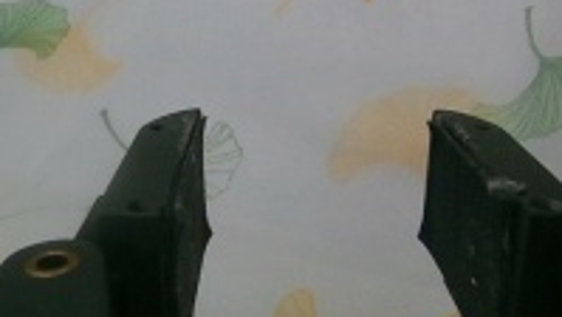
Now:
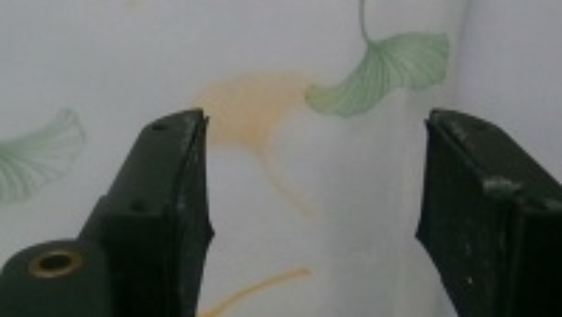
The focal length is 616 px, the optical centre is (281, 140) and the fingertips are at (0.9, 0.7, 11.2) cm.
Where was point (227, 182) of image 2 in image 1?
[388, 204]
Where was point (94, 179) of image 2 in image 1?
[254, 197]
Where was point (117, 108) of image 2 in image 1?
[275, 124]
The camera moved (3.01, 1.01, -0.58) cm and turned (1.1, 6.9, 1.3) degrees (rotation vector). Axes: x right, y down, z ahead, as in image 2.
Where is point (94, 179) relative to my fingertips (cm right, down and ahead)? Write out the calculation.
Match in image 1: (254, 197)
Lens distortion: small
Corrected for the turn = (254, 197) rotated by (-1.1, -6.9, -1.3) degrees = (180, 211)
Disparity in x = 180 - 94 = 86 px
Pixels from centre = 180 - 281 = -101 px
Depth = (focal length × move right - pixels from centre × move ahead) / disparity = (616 × 3.01 - (-101) × (-0.58)) / 86 = (1854.16 - 58.58) / 86 = 1795.58 / 86 = 20.9 cm
Right of the camera = (x - centre x) × depth / focal length = (94 - 281) × 20.9 / 616 = -6.3 cm
Down from the camera = (y - centre y) × depth / focal length = (179 - 140) × 20.9 / 616 = 1.3 cm
Offset = (right, down, depth) - fingertips = (-6.3, 1.3, 20.9) - (0.9, 0.7, 11.2) = (-7.2, 0.6, 9.7) cm
Between the fingers? no
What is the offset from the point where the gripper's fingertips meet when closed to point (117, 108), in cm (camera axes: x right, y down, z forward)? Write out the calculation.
Match in image 1: (275, 124)
Lens distortion: small
Corrected for the turn = (275, 124) rotated by (-1.1, -6.9, -1.3) degrees = (200, 137)
Disparity in x = 200 - 117 = 83 px
Pixels from centre = 200 - 281 = -81 px
Depth = (focal length × move right - pixels from centre × move ahead) / disparity = (616 × 3.01 - (-81) × (-0.58)) / 83 = (1854.16 - 46.98) / 83 = 1807.18 / 83 = 21.8 cm
Right of the camera = (x - centre x) × depth / focal length = (117 - 281) × 21.8 / 616 = -5.8 cm
Down from the camera = (y - centre y) × depth / focal length = (108 - 140) × 21.8 / 616 = -1.1 cm
Offset = (right, down, depth) - fingertips = (-5.8, -1.1, 21.8) - (0.9, 0.7, 11.2) = (-6.7, -1.8, 10.6) cm
Between the fingers? no
